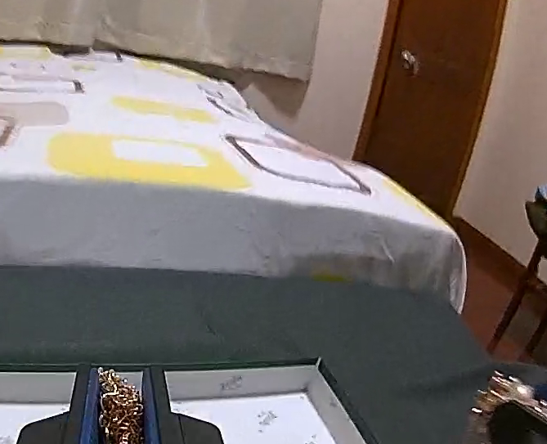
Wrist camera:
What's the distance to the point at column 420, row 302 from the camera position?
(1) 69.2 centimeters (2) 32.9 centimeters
(1)
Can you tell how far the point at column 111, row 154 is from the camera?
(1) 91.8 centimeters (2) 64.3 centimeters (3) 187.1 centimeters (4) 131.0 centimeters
(2)
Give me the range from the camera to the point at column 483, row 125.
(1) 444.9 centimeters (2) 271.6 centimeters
(2)
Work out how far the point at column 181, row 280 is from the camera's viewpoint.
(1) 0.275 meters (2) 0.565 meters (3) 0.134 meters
(2)
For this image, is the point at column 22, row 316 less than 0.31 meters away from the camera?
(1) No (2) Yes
(1)
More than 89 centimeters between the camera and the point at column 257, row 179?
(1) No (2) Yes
(1)
